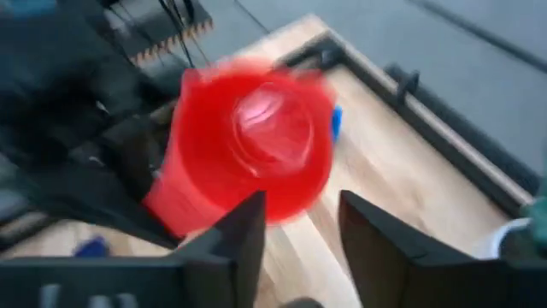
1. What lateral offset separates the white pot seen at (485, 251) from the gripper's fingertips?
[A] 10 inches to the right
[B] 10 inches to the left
A
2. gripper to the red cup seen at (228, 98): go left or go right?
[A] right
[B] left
B
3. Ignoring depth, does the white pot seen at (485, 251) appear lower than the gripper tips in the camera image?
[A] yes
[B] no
A
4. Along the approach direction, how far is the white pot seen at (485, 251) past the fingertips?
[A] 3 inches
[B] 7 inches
B
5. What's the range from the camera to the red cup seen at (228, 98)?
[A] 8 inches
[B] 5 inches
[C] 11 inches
B
